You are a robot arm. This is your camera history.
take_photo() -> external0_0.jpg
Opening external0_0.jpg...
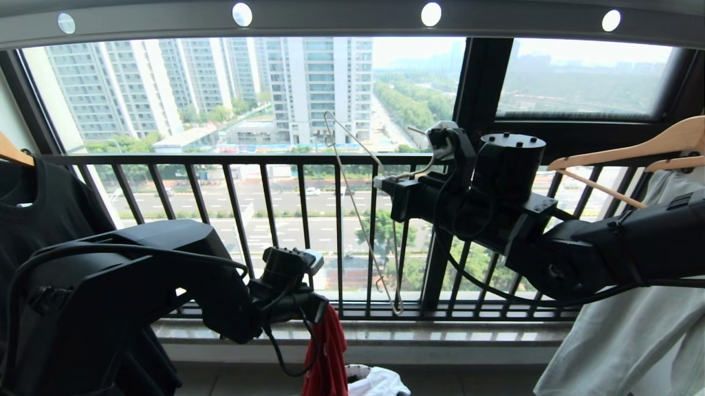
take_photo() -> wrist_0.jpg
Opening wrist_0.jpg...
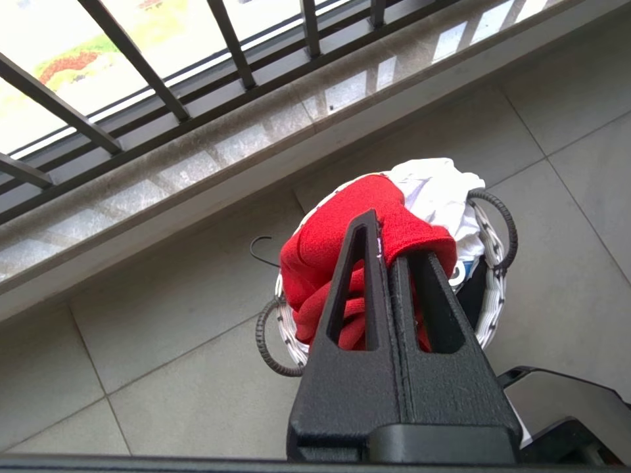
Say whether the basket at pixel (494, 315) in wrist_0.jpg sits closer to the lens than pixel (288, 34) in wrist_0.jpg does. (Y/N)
Y
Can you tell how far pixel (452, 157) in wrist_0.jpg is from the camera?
41.6 inches
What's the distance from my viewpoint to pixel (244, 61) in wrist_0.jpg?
28.5 inches
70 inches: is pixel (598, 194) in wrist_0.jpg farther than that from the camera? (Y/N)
N
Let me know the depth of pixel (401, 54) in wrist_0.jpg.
33.2 inches
